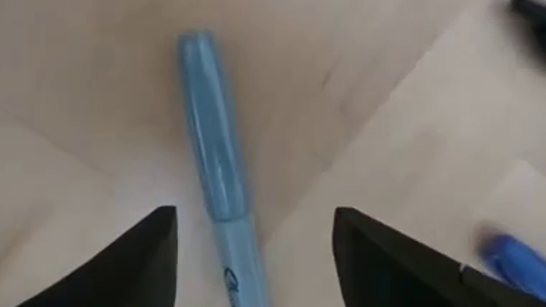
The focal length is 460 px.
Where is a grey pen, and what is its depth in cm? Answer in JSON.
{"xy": [221, 195], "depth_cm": 13.6}
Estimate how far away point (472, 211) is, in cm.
16.2
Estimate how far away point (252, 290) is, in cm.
14.9
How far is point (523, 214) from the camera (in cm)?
16.4
